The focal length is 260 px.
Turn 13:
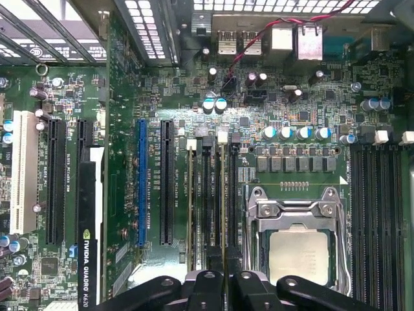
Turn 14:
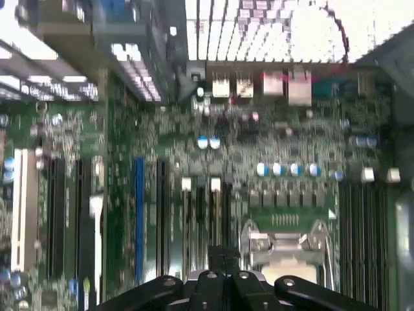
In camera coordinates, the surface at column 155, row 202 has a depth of 7.8 inches.
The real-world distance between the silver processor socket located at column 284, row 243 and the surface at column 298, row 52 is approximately 5.4 inches.
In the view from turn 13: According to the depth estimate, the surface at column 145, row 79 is 7.7 inches from the camera.
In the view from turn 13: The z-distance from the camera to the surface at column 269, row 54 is 7.0 inches.
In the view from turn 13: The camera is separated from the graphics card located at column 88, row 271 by 4.7 inches.
